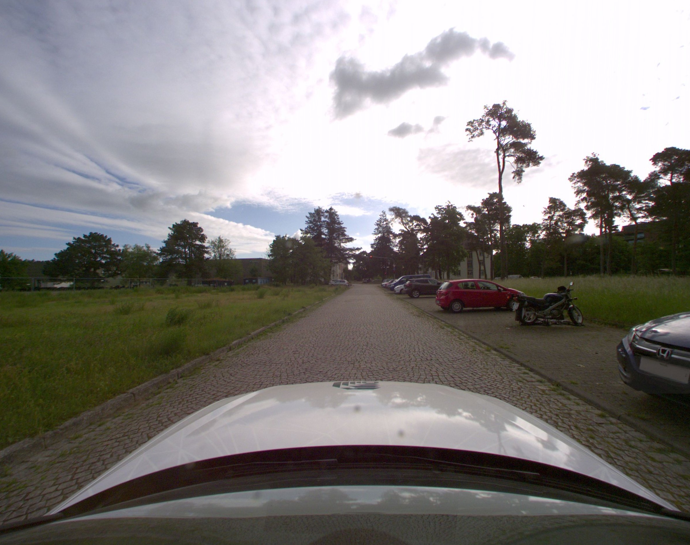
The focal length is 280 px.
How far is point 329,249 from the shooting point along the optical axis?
73285mm

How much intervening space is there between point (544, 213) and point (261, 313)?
271ft

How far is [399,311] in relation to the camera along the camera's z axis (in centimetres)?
1345

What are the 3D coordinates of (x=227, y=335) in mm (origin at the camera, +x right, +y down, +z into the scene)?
(-3121, 1657, 7612)

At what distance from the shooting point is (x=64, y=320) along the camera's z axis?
1102 cm

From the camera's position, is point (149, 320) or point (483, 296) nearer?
point (149, 320)

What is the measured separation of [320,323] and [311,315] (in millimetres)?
2706

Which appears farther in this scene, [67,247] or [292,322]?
[67,247]

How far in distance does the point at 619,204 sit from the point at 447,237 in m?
28.8

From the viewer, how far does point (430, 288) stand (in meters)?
22.5

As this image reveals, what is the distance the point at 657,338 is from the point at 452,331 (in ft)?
17.4

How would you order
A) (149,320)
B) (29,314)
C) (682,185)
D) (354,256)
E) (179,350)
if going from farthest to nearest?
(354,256)
(682,185)
(29,314)
(149,320)
(179,350)

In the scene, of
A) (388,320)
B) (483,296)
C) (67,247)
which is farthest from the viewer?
(67,247)

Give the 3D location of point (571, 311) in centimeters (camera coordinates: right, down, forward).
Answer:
(689, 118, 835)

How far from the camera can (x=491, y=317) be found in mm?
10495

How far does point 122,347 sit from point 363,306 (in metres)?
11.6

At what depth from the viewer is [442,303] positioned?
493 inches

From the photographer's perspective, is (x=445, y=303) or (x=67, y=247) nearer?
(x=445, y=303)

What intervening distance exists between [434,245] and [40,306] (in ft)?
176

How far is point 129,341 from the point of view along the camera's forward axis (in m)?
6.46

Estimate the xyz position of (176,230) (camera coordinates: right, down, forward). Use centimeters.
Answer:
(-4469, -1105, 7621)

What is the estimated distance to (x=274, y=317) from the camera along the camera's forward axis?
11057 mm

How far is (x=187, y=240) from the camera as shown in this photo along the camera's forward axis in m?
76.9
